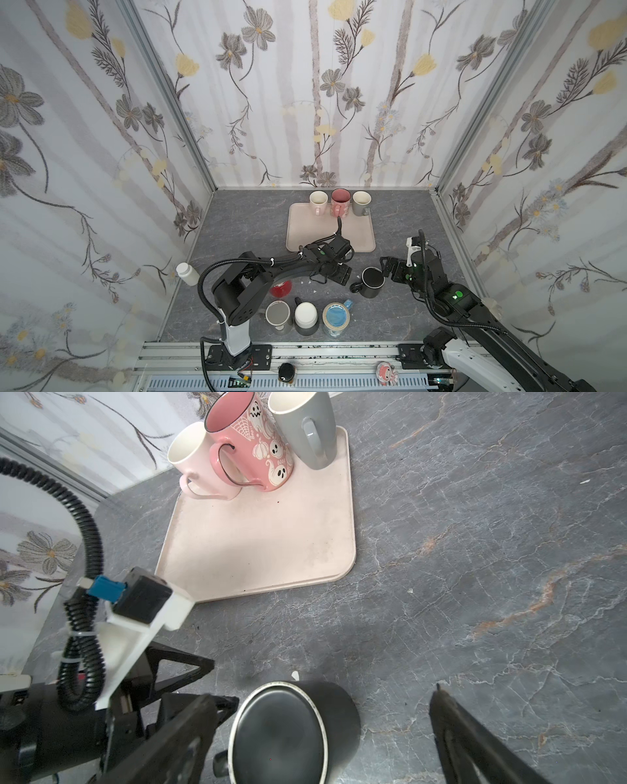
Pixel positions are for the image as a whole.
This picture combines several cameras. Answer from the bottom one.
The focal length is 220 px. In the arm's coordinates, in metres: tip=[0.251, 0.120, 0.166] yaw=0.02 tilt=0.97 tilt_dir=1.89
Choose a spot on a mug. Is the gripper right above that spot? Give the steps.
Mug: at (291, 731)
Going straight down, the gripper lands at: (380, 697)
Gap right in the image ≈ -0.047 m
Gap up in the image ≈ -0.018 m
Image right, in the arm's axes = (cos(yaw), sin(yaw)) = (cos(0.02), sin(0.02)) = (1.000, 0.020)
Image up, in the arm's axes = (-sin(yaw), cos(yaw)) = (-0.020, 1.000)
Move = gap right × image right + gap up × image up = -0.047 × (1.000, 0.020) + (-0.018) × (-0.020, 1.000) = (-0.047, -0.019) m
New position = tip + move = (0.251, 0.120) + (-0.047, -0.019) = (0.204, 0.101) m
Length of the move = √((-0.047)² + (-0.019)²) = 0.051 m
Lined up (within 0.02 m)? 0.051 ≥ 0.02, so no
